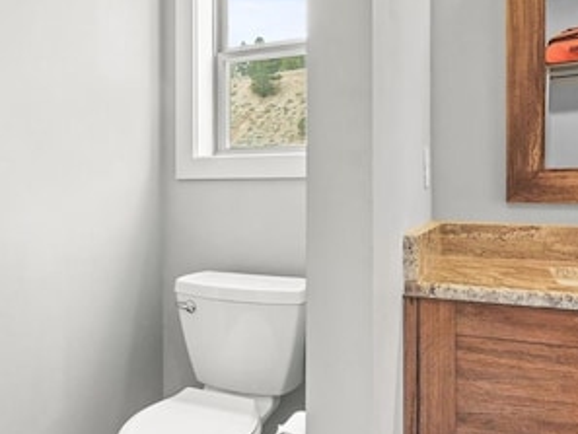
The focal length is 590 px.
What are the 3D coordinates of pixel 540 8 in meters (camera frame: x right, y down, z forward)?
(0.67, -0.57, 1.68)

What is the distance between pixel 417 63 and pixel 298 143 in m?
0.73

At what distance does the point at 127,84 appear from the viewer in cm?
207

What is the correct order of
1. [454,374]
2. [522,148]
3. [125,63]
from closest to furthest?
[454,374], [522,148], [125,63]

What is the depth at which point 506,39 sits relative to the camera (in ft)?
5.62

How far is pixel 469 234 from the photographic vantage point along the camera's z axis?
1.77 meters

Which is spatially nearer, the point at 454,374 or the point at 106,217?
the point at 454,374

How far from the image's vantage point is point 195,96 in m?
2.24

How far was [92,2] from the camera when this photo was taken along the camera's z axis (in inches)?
73.7

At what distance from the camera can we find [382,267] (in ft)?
3.71

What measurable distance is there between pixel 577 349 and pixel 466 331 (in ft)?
0.65

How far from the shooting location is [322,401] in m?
1.11

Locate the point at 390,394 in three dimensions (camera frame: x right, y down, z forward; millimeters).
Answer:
(191, 346, 1219)

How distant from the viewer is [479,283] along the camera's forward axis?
133cm

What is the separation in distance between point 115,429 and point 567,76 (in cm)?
179

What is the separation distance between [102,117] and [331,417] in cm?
130

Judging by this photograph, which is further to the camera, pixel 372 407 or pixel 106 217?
pixel 106 217

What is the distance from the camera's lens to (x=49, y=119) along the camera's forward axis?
5.56ft

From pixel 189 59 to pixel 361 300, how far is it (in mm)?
1472

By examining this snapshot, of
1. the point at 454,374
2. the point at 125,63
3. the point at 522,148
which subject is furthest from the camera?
the point at 125,63

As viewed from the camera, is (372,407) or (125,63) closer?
(372,407)

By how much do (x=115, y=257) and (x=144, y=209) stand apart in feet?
0.80

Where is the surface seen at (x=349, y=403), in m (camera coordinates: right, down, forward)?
(0.10, 0.33, 1.09)
